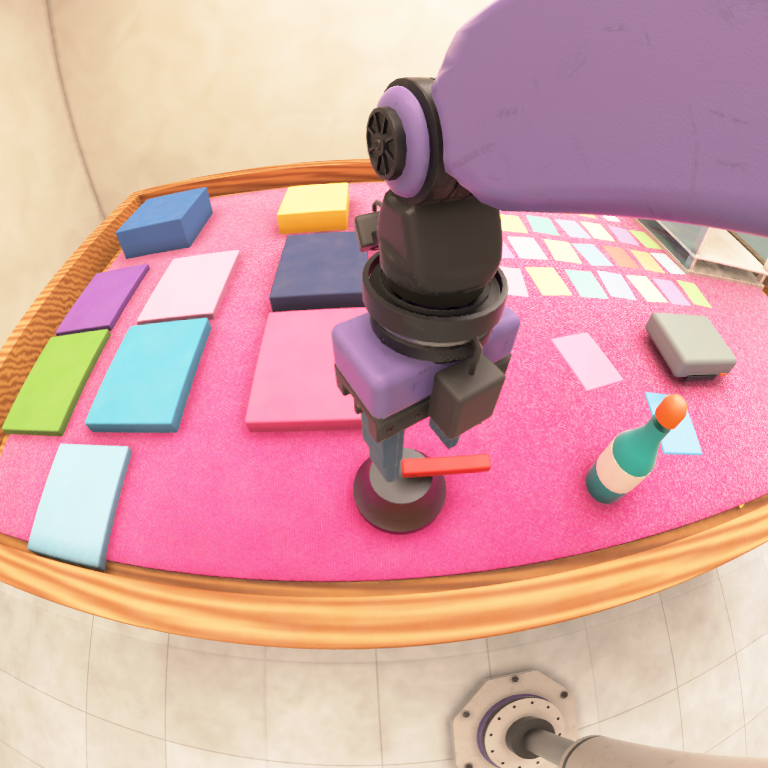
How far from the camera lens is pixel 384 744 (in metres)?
0.719

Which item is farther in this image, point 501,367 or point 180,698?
point 180,698

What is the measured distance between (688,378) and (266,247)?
88.8 cm

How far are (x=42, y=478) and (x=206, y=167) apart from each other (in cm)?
250.4

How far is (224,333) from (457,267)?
558mm

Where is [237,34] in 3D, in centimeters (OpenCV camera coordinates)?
(-87.2, -207.9, 150.4)

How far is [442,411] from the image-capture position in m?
0.193

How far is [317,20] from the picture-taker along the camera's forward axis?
1.508m

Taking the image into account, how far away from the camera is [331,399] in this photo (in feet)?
1.632

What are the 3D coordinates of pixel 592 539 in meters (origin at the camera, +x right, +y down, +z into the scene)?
(0.251, 0.187, 0.391)

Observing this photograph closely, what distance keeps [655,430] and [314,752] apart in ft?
3.688

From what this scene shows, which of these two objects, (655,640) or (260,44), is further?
(260,44)

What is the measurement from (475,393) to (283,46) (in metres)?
2.553

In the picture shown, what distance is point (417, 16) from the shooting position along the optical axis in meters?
1.516

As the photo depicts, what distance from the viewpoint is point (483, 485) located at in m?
0.444

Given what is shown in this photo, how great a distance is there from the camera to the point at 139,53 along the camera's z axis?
1.437 meters

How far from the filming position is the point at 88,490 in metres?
0.406

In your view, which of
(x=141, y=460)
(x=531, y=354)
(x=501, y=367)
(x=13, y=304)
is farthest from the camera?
(x=13, y=304)

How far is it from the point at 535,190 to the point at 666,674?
147.9 cm

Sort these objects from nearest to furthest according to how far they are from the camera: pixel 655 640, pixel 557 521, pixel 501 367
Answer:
pixel 501 367 → pixel 557 521 → pixel 655 640

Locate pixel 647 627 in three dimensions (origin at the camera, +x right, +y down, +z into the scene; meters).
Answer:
(0.857, 0.792, 0.870)

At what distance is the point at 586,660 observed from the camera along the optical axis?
2.747 feet

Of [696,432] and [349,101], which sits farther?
[349,101]
